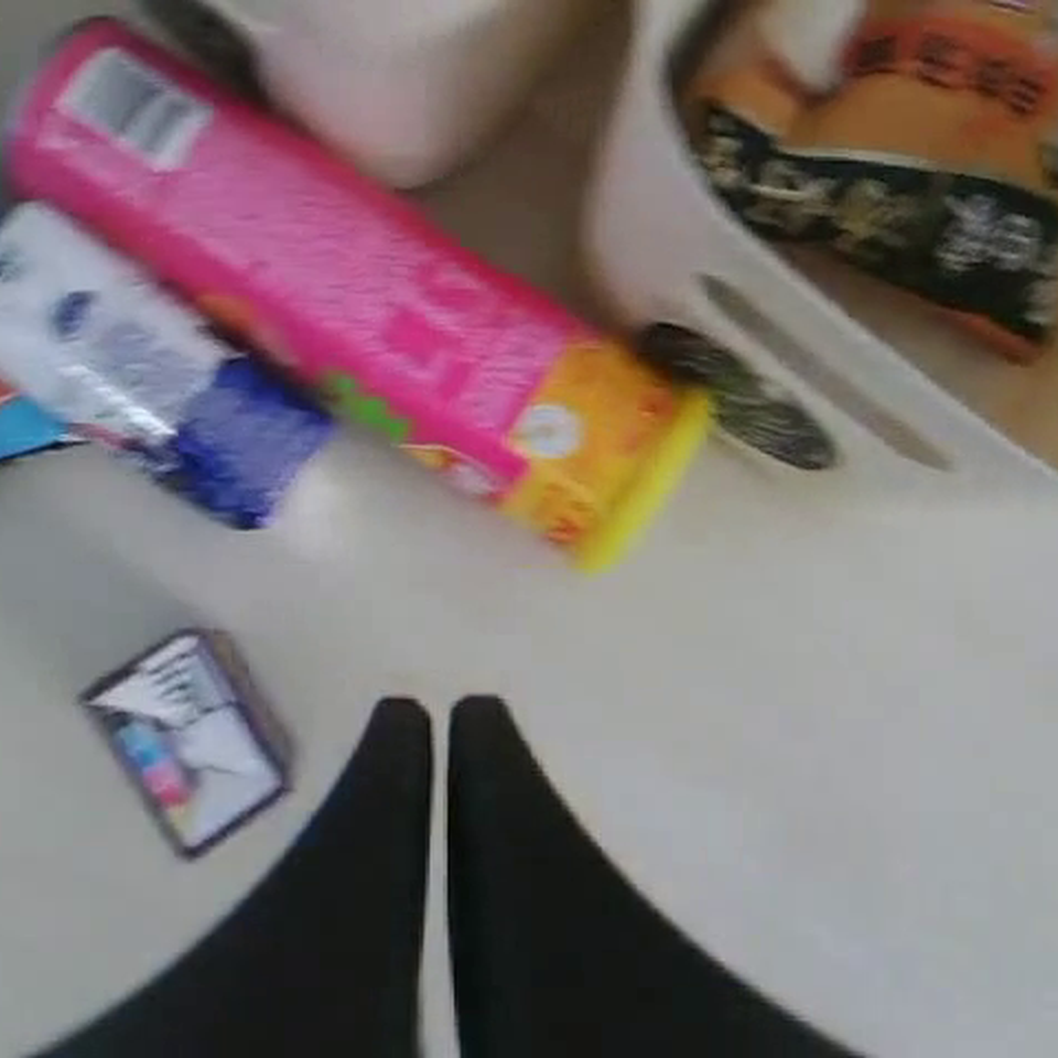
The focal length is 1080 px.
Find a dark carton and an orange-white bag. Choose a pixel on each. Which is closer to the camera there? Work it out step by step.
Dark carton: at (190, 739), depth: about 26.4 cm
Orange-white bag: at (924, 133), depth: about 30.2 cm
Compare the depths: 26.4 < 30.2
Answer: dark carton
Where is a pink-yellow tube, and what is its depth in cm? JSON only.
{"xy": [353, 289], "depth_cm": 31.0}
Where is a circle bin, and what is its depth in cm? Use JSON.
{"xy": [649, 232], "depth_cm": 28.4}
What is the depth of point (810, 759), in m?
0.367
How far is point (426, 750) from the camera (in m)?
0.105
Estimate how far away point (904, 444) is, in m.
0.286
